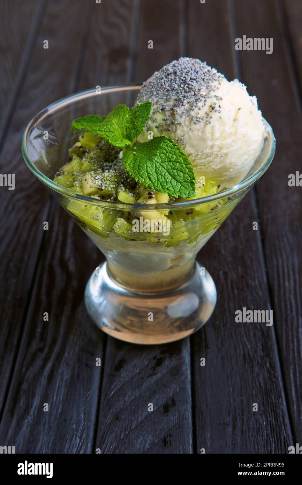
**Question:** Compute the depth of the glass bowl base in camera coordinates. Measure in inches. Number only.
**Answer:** 14.0

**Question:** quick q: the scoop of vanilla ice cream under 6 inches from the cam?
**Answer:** nope

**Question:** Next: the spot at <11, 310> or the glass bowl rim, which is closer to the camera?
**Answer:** glass bowl rim

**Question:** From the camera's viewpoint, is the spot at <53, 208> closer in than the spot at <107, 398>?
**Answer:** nope

